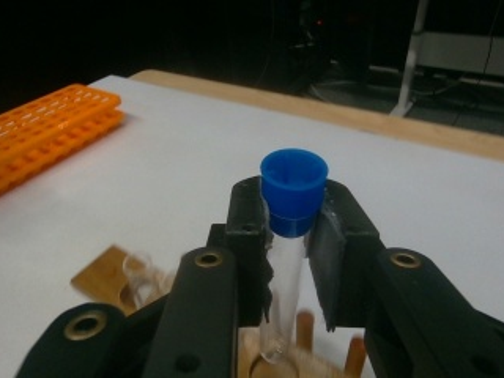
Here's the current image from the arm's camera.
The orange rack at (x=7, y=148) is fixed. To meet it, should the blue cap at (x=293, y=169) go farther from the camera or closer to the camera? Pick one of those two.
(A) farther
(B) closer
A
The blue cap at (x=293, y=169) is the destination. Which way should the orange rack at (x=7, y=148) be pushed: left or right?
(A) right
(B) left
A
For grasp planning: is the width of the blue cap at (x=293, y=169) more than 0.031 metres?
(A) Yes
(B) No
B
